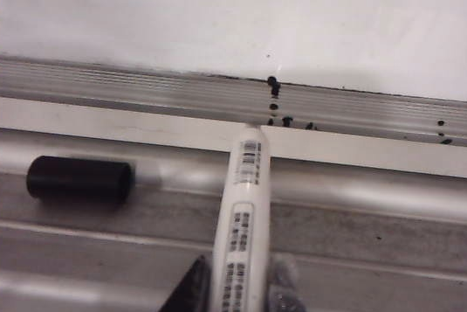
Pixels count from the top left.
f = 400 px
Does the loose black cap surpass 1 in in width?
Answer: no
Which is at less depth: the whiteboard tray or the marker?
Answer: the marker
From the camera, how far is the loose black cap?
Answer: about 5.5 in
